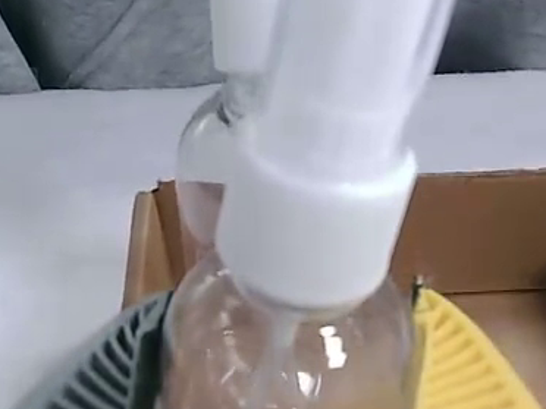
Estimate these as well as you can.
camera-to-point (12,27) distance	40.7 centimetres
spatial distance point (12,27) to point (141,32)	8.0 centimetres
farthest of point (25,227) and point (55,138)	Point (55,138)
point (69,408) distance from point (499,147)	35.8 centimetres
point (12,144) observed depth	37.8 centimetres
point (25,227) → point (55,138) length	7.7 centimetres
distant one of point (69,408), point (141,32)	Point (141,32)
